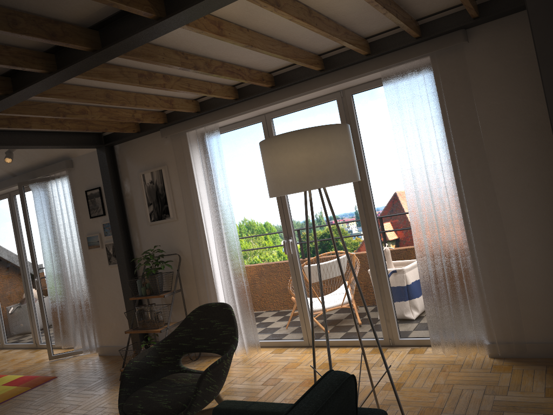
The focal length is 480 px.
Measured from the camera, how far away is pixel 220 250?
15.1 feet

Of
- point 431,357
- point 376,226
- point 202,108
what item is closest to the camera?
point 431,357

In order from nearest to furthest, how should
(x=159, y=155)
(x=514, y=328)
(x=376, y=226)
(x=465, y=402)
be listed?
(x=465, y=402)
(x=514, y=328)
(x=376, y=226)
(x=159, y=155)

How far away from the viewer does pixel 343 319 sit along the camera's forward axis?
433cm

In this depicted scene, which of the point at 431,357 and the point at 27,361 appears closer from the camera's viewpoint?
the point at 431,357

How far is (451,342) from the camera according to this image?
3572mm

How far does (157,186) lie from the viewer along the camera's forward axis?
503cm

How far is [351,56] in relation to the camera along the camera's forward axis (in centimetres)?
374

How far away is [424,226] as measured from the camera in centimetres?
358

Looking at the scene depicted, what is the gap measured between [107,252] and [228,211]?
182cm

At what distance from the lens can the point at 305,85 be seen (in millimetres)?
3994

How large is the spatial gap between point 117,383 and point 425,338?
9.36 ft

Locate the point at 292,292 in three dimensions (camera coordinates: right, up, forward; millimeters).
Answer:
(152, -1009, 4579)

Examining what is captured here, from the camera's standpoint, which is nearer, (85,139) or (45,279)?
(85,139)

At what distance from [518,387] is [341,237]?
5.50 feet

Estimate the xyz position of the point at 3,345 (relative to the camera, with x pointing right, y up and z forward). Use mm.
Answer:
(-4101, -2370, 7189)

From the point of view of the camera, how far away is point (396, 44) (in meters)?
3.56

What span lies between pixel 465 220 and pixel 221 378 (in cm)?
205

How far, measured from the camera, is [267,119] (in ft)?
15.0

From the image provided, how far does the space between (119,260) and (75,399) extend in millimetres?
1420

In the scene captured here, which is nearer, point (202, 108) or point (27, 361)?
point (202, 108)

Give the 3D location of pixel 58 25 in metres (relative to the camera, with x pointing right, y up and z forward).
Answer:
(-1.07, 0.79, 2.34)

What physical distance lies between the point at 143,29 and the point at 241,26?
76 centimetres
